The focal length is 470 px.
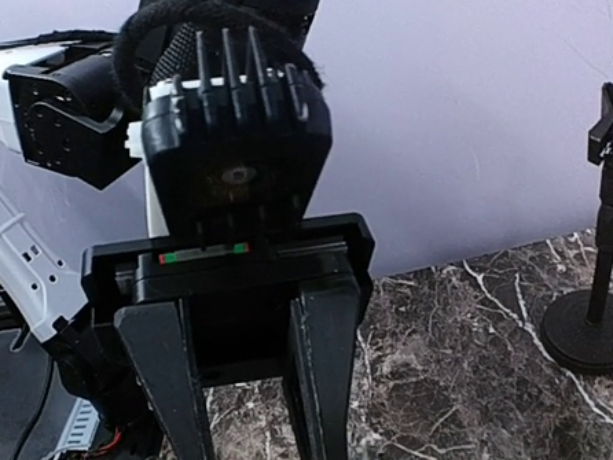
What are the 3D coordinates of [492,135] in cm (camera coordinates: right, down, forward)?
(23.1, -11.6, 54.5)

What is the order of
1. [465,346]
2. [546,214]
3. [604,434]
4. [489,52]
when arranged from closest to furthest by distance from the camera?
[604,434]
[465,346]
[489,52]
[546,214]

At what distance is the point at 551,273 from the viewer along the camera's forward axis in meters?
0.502

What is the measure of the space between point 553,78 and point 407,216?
0.849ft

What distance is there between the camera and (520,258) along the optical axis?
539 mm

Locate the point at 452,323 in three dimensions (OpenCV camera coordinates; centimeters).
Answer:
(15.6, 9.8, 47.9)

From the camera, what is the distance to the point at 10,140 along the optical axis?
232 millimetres

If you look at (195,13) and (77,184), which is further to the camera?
(77,184)

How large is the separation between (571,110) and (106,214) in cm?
62.1

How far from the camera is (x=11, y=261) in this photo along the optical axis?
343 millimetres

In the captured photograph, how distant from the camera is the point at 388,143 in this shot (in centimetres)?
54.6

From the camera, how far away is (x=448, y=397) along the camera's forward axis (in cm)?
39.9

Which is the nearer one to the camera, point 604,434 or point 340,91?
point 604,434

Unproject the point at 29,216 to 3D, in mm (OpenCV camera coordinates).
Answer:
(-383, -21, 575)

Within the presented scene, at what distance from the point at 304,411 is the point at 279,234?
57mm

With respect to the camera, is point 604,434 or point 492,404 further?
point 492,404

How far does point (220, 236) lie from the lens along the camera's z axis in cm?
13.5

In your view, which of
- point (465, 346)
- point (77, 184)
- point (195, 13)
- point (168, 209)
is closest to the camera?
point (195, 13)

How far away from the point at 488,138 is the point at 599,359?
11.57 inches

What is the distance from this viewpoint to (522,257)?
54.1 cm

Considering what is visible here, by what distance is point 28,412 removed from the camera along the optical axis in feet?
1.564

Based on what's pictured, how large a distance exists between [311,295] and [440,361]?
0.343m

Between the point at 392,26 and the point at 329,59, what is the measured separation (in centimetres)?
8.0
